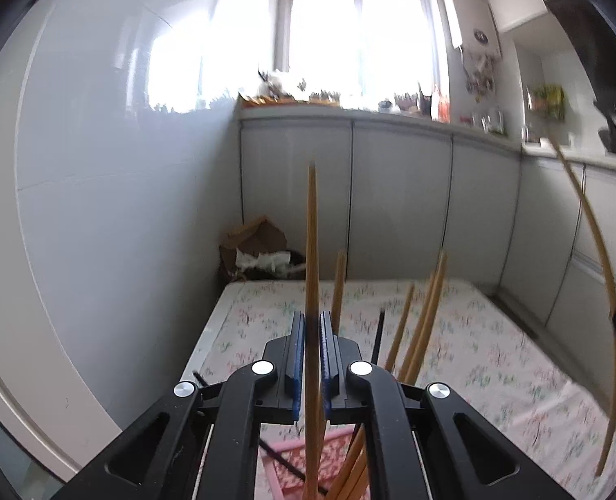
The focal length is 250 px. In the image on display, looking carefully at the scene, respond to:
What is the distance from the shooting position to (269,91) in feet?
3.980

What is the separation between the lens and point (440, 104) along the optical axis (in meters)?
1.238

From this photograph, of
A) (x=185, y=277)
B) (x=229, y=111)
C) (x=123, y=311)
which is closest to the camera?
(x=123, y=311)

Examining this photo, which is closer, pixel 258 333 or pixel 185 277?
pixel 258 333

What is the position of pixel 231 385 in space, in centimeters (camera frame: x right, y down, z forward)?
(-2.4, 4.2, 6.8)

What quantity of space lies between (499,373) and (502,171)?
36.71 inches

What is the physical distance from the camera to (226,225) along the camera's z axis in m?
0.767

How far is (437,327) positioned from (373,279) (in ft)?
1.954

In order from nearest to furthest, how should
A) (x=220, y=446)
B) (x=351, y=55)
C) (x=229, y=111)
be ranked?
(x=220, y=446), (x=229, y=111), (x=351, y=55)

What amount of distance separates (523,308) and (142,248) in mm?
1350

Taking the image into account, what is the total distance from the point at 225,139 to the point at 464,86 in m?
1.495

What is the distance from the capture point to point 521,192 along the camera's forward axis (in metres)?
0.816

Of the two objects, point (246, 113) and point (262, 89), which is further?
point (262, 89)

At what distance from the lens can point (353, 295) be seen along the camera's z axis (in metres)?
0.503

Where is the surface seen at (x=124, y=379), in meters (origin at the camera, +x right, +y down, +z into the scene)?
(-0.282, 0.193, 0.271)

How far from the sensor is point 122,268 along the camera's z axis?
0.304 meters

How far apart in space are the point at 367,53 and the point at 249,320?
1689mm

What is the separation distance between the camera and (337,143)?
827 mm

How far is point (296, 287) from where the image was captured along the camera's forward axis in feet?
1.750

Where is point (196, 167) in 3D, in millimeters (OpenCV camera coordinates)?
(-264, -198, 539)

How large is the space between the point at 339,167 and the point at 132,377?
2.766 feet

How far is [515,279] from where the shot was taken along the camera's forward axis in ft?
2.861

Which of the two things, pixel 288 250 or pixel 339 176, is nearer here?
pixel 288 250
